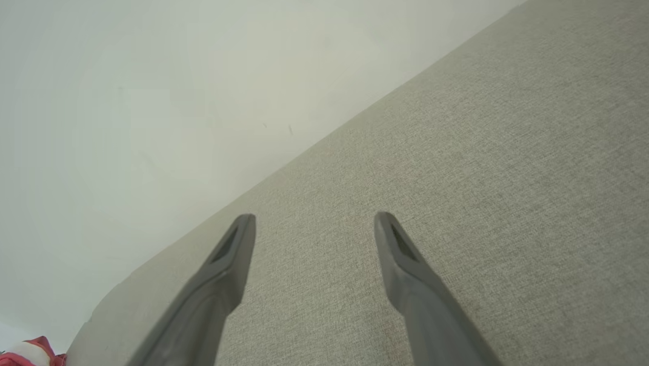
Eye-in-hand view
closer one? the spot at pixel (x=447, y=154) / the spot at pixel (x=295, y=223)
spot at pixel (x=447, y=154)
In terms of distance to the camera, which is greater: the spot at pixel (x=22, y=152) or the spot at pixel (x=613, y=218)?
spot at pixel (x=22, y=152)
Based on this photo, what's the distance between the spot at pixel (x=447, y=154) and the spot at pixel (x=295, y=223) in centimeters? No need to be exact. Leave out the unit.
16
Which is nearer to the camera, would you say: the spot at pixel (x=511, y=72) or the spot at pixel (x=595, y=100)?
spot at pixel (x=595, y=100)
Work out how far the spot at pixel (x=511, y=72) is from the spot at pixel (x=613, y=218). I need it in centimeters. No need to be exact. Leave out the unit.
18
